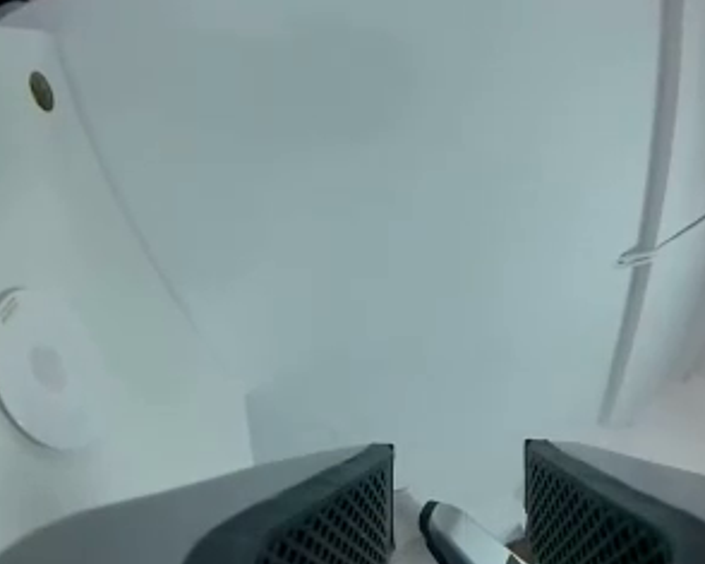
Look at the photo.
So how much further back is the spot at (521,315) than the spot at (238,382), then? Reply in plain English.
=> By about 17.3 centimeters.
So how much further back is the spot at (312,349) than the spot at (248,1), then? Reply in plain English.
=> By about 38.4 centimeters.
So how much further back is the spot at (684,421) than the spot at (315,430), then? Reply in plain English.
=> By about 59.7 centimeters.
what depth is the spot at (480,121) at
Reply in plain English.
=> Roughly 72.1 centimeters from the viewpoint.
